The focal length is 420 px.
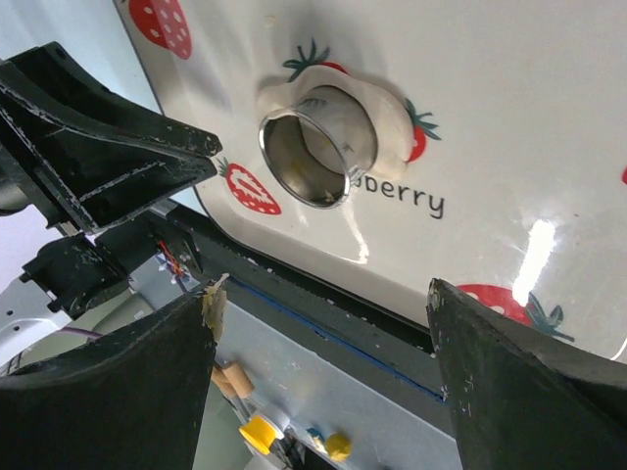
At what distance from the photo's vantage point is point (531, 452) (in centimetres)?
7.3

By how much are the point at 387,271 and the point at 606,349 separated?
13.7cm

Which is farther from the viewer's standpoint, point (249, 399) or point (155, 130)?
point (249, 399)

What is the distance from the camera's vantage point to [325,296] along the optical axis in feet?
1.278

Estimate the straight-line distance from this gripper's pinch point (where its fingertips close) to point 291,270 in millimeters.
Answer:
268

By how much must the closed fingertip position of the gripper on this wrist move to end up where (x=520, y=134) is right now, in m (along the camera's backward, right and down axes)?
(-0.028, 0.085, -0.061)

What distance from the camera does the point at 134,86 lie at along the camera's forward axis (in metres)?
0.370

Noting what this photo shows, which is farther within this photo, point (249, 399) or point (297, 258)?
point (249, 399)

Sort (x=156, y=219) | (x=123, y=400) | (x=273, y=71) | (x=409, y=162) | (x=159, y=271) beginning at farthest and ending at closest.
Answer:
(x=159, y=271)
(x=156, y=219)
(x=273, y=71)
(x=409, y=162)
(x=123, y=400)

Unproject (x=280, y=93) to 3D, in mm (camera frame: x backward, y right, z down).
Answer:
(-250, -19, -84)

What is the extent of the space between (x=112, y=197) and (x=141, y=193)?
0.053 ft

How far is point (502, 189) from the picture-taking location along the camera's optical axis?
0.200m

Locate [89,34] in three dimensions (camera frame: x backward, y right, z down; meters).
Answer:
(-0.365, -0.192, -0.173)

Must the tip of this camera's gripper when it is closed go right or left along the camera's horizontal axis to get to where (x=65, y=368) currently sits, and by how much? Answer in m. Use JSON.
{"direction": "left", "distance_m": 0.046}

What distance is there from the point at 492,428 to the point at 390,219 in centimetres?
18.1

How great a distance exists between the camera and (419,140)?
0.696 ft

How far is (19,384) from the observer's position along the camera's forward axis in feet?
0.181

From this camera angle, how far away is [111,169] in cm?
24.6

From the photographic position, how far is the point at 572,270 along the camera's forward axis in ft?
0.660

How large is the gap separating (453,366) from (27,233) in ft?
2.788

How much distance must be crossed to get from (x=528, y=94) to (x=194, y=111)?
0.797ft

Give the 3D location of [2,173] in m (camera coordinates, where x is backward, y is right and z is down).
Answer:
(-0.247, -0.180, -0.036)

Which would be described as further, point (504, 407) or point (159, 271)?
point (159, 271)

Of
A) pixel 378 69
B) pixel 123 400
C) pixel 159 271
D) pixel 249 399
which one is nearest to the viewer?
pixel 123 400

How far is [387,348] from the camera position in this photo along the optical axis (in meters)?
0.373

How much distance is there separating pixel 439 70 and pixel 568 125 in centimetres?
5.8

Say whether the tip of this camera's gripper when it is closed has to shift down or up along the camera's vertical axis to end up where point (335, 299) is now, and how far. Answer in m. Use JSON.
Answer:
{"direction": "down", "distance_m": 0.041}
